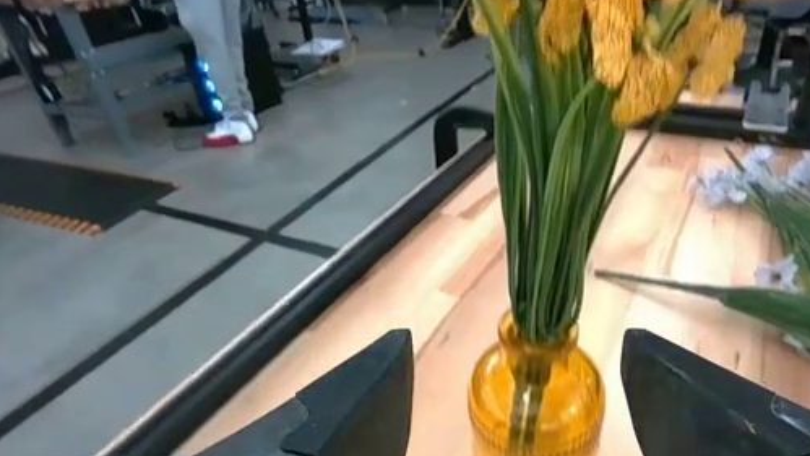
How should I move — left/right, up/down — so the gripper aims at the yellow vase at [534, 388]? Reply in plain English.
Just 0.7 in to the right and 2.9 in down.

How far does the arm still need to advance before the fingertips are even with the yellow vase at [534, 388]? Reply in plain English.
About 3.9 in along the axis.

